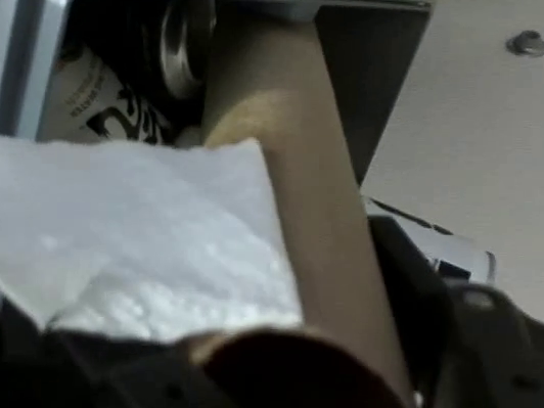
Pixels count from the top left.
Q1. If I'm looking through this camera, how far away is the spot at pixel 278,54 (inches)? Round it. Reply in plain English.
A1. Seen from the camera, the spot at pixel 278,54 lies at a depth of 9in.

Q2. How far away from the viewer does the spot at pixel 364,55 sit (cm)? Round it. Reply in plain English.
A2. Seen from the camera, the spot at pixel 364,55 lies at a depth of 34cm.

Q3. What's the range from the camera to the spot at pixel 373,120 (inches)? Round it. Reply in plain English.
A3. The z-distance from the camera to the spot at pixel 373,120 is 14in.

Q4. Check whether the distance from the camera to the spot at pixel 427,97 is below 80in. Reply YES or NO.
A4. YES

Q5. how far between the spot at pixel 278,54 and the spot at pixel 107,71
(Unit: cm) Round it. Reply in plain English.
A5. The spot at pixel 278,54 and the spot at pixel 107,71 are 10cm apart.

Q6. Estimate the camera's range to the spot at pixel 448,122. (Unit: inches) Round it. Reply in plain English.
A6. Looking through the camera, the spot at pixel 448,122 is about 50in away.

